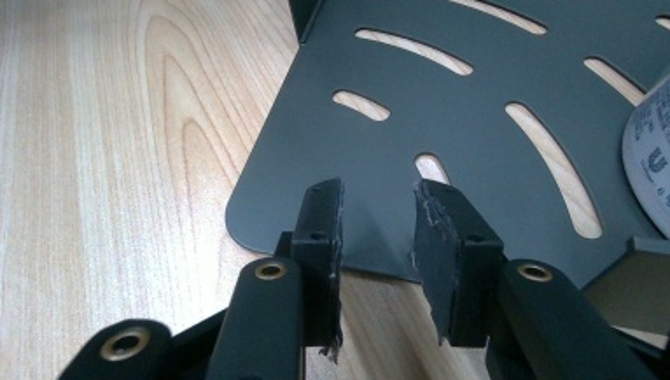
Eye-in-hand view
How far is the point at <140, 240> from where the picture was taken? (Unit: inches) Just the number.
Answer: 5.0
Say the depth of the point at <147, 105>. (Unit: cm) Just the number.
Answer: 16.5
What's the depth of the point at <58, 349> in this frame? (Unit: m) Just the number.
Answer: 0.111
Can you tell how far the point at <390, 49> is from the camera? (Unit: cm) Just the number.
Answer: 16.3
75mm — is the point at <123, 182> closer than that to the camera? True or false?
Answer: False.
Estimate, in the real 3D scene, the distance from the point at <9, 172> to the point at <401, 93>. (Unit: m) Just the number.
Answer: 0.159
